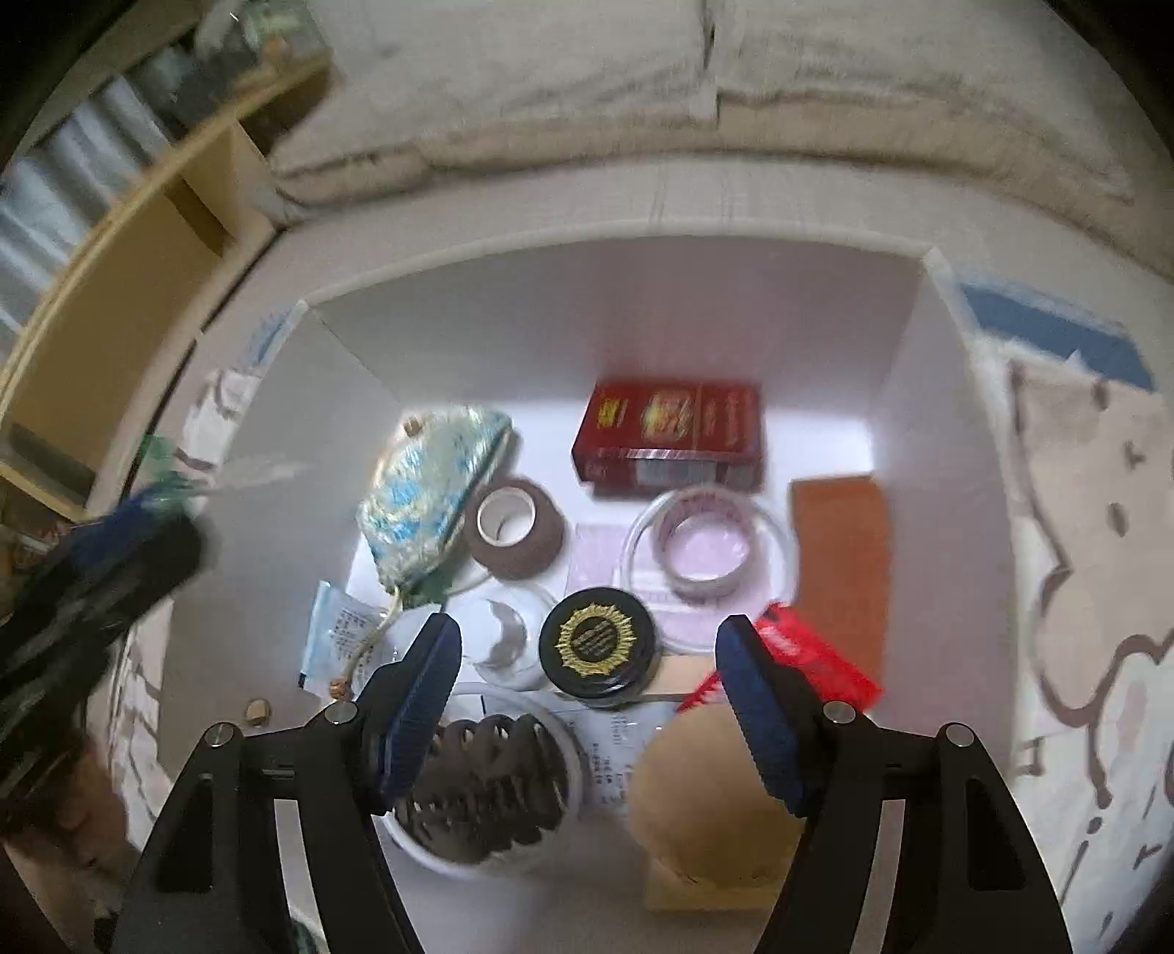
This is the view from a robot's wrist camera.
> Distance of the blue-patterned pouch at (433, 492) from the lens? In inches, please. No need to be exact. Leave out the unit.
9
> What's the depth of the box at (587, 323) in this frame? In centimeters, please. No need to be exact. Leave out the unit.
21
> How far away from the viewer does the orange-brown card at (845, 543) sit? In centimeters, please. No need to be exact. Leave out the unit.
17
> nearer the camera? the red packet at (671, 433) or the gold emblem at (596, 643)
gold emblem
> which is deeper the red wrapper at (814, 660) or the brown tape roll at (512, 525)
brown tape roll
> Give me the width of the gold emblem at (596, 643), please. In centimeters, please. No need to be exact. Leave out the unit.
3
